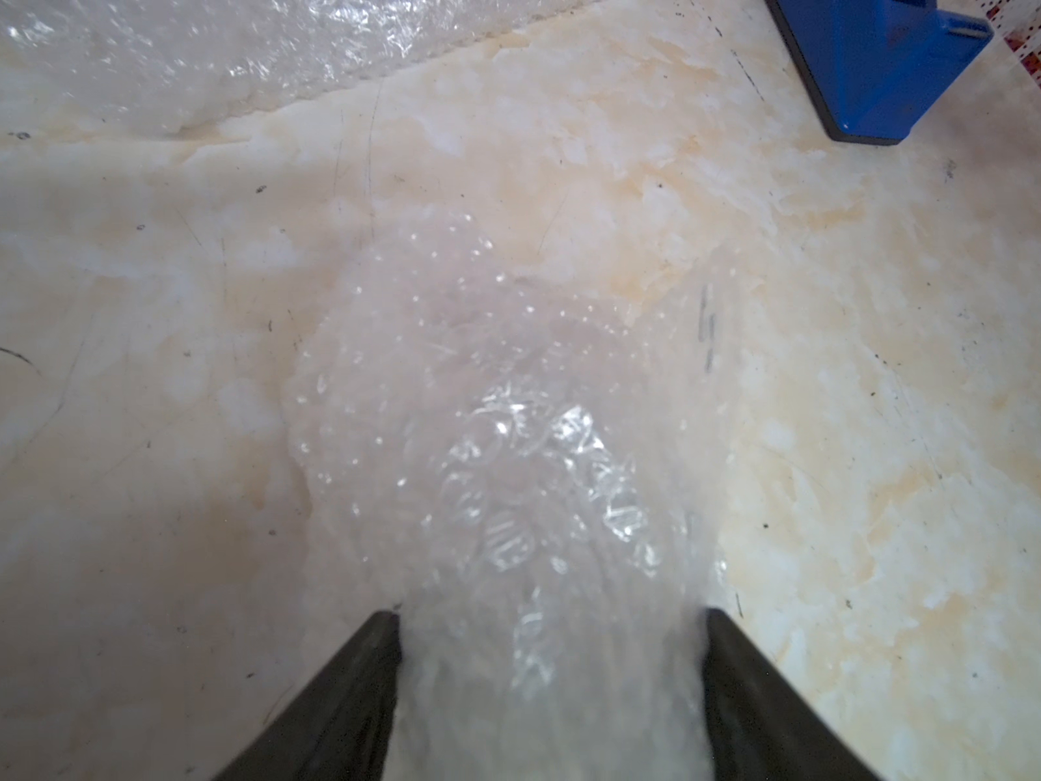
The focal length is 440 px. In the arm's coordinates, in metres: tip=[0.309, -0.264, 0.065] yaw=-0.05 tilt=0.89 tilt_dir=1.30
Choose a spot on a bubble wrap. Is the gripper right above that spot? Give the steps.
Bubble wrap: at (254, 55)
Spot straight below the gripper: (499, 616)
Gap right in the image ≈ -0.103 m
Gap up in the image ≈ 0.178 m
Image right, in the arm's axes = (cos(yaw), sin(yaw)) = (cos(-0.05), sin(-0.05)) = (0.999, -0.050)
Image up, in the arm's axes = (-sin(yaw), cos(yaw)) = (0.050, 0.999)
Move = gap right * image right + gap up * image up = -0.103 * (0.999, -0.050) + 0.178 * (0.050, 0.999) = (-0.094, 0.183) m
New position = tip + move = (0.309, -0.264) + (-0.094, 0.183) = (0.215, -0.081) m
Distance to move = sqrt((-0.094)^2 + 0.183^2) = 0.206 m
Lined up (within 0.02 m)? 0.206 >= 0.02, so no
